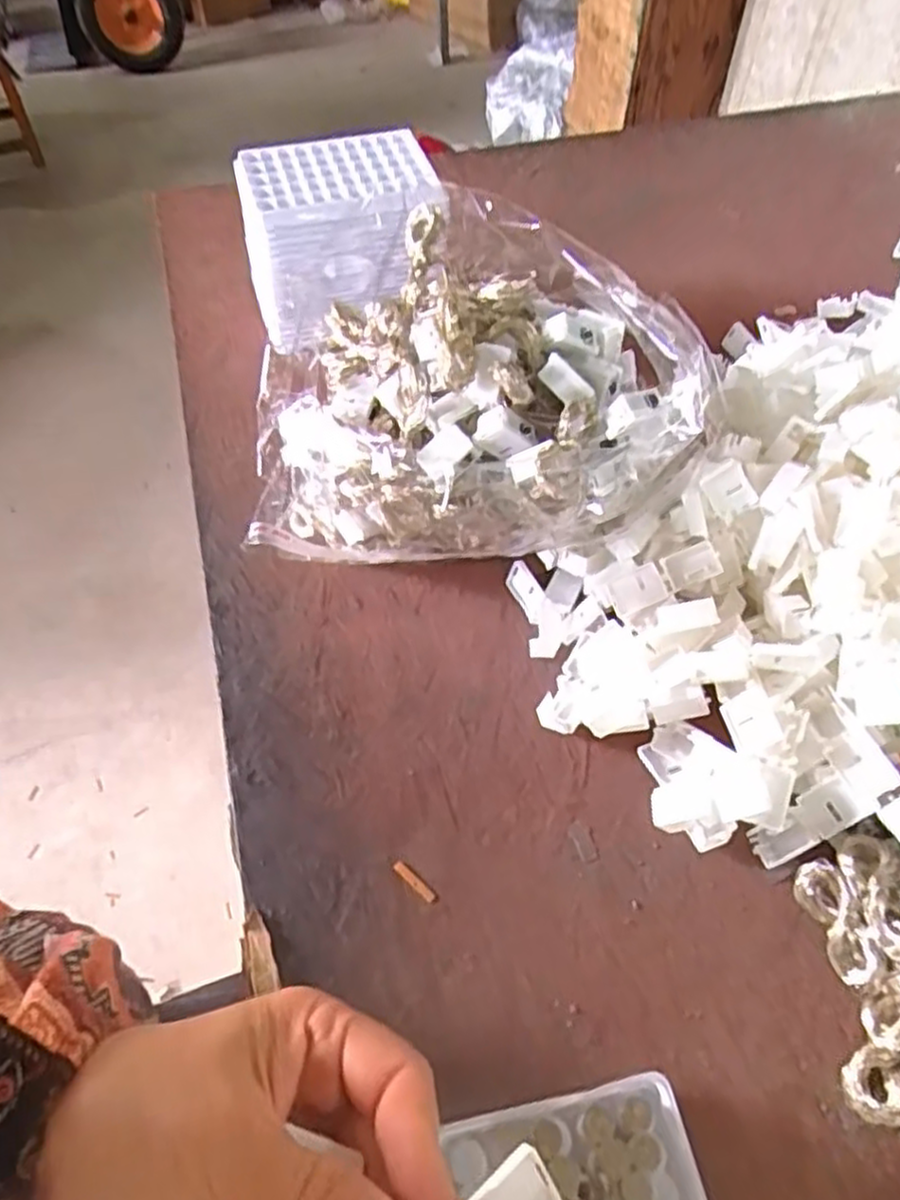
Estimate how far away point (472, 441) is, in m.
0.33
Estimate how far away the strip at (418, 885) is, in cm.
33.1
